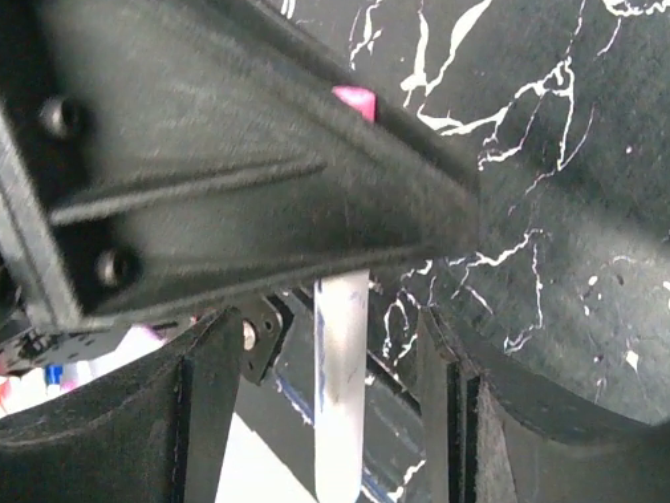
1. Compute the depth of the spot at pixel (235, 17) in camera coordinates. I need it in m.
0.114 m
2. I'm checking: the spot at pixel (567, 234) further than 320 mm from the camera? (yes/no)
no
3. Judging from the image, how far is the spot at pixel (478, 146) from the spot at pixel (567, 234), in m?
0.052 m
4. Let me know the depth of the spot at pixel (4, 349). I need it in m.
0.291 m
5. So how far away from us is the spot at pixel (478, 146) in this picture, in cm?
24.2 cm
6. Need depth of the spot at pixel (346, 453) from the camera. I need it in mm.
152 mm
